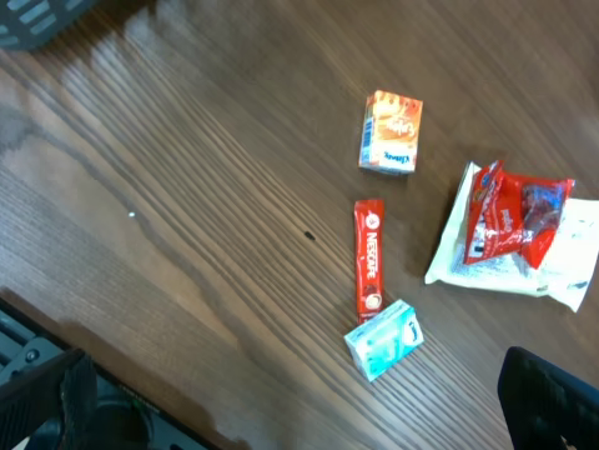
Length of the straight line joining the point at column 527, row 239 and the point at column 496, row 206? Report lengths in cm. It comes to 4.6cm.
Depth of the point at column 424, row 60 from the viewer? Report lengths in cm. The camera is 43.9cm from the point at column 424, row 60.
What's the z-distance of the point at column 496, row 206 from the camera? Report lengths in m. The depth is 0.392m.
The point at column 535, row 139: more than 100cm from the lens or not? Nope
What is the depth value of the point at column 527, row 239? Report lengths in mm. It's 396mm away.
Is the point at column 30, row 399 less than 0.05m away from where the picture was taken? Nope
